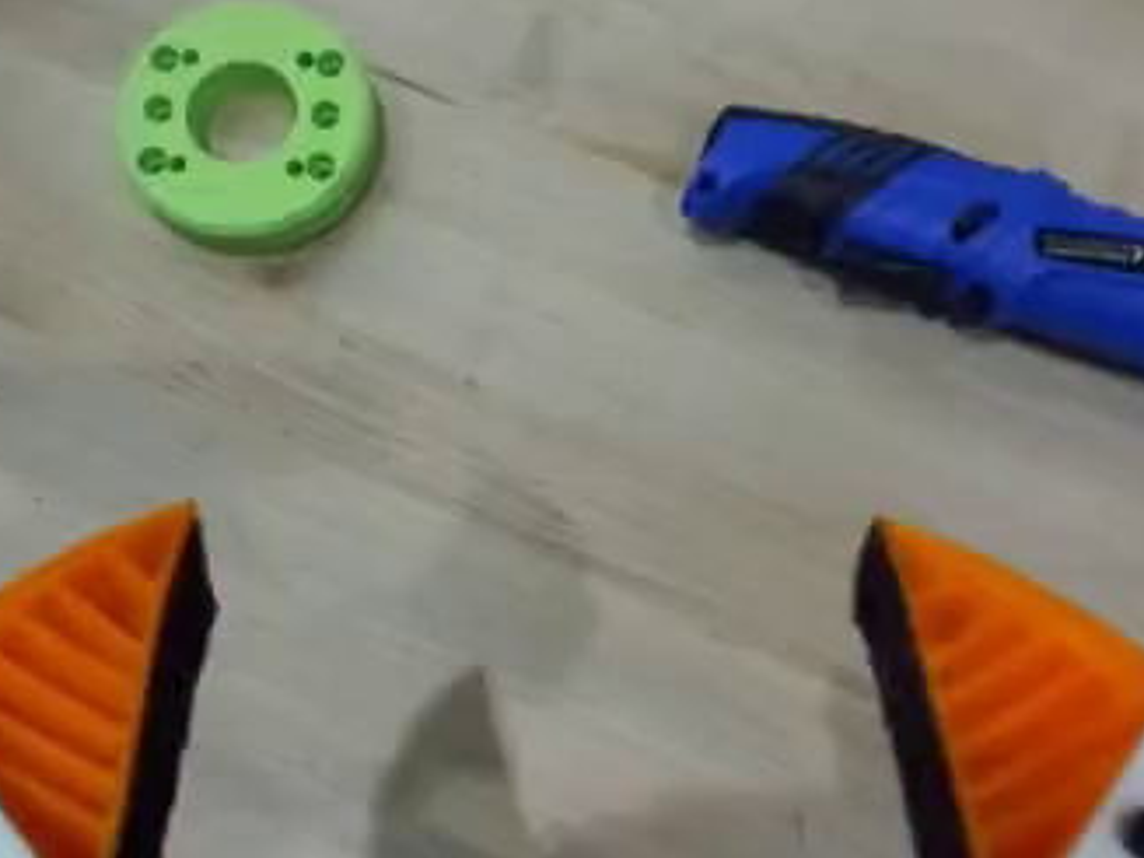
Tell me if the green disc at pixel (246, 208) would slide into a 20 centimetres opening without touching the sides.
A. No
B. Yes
B.

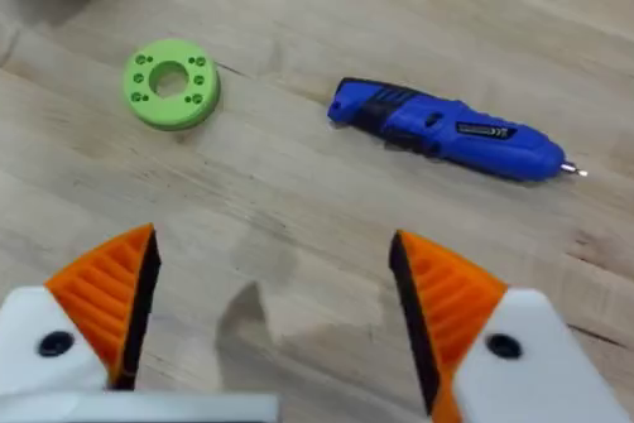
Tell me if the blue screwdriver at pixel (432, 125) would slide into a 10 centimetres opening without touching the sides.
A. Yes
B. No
A.

